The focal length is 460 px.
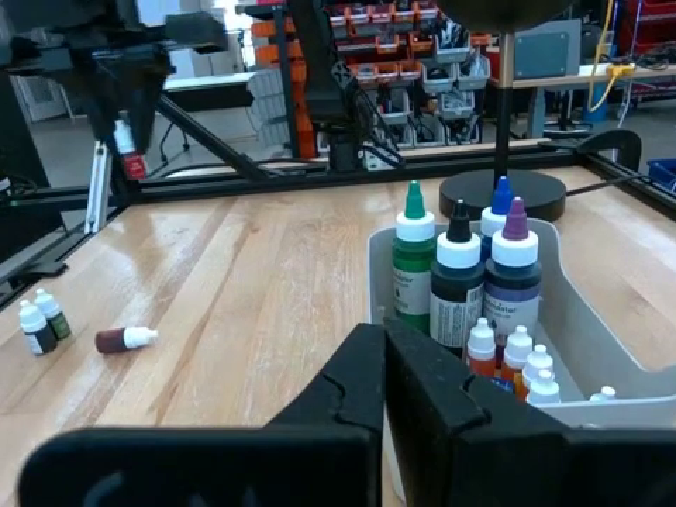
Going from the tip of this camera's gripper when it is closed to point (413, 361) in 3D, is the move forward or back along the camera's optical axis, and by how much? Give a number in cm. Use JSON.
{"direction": "back", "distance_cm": 2.9}

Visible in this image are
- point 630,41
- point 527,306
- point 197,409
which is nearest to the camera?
point 527,306

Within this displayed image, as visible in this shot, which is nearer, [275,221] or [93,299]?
[93,299]

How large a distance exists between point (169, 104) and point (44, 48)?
332mm

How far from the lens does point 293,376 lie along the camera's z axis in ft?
1.097

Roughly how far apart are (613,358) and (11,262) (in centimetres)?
293.3

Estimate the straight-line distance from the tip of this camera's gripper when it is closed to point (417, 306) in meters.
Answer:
0.235

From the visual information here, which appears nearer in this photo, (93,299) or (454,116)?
(93,299)

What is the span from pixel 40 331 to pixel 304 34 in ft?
1.543

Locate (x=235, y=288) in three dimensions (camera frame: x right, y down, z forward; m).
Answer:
(-0.103, 0.035, 0.461)

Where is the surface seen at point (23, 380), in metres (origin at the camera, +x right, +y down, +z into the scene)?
(-0.252, 0.102, 0.359)

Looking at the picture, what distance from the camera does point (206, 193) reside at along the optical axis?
721 millimetres

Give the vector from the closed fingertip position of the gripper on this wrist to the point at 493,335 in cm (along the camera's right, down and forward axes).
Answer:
(8.9, 3.4, 18.1)

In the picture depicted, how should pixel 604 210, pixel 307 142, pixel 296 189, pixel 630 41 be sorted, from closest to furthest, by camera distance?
pixel 604 210, pixel 296 189, pixel 307 142, pixel 630 41

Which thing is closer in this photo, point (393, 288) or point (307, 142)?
point (393, 288)

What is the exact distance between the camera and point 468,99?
2028 mm

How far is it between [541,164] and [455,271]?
0.486 metres

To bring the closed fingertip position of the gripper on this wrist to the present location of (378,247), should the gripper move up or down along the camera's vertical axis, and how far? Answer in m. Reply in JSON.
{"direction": "up", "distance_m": 0.024}

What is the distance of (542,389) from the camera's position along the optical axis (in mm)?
248

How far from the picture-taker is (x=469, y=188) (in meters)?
0.575

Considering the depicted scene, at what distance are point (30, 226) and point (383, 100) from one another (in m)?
2.143

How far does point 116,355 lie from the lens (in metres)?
0.378

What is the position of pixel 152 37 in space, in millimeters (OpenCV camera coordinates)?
(-140, -164, 343)

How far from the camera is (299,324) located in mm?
395

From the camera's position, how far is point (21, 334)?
0.420 m

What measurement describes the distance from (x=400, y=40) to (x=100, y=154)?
5.433 feet

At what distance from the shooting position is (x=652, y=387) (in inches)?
8.40
